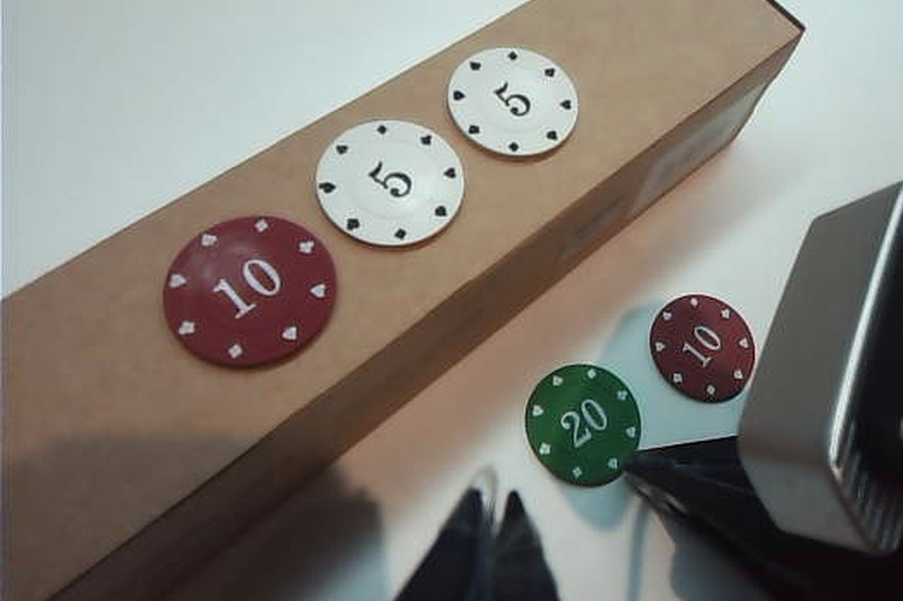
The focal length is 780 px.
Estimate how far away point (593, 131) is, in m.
0.23
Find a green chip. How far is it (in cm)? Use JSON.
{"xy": [585, 424], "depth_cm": 25.8}
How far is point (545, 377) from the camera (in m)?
0.26
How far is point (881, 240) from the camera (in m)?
0.14
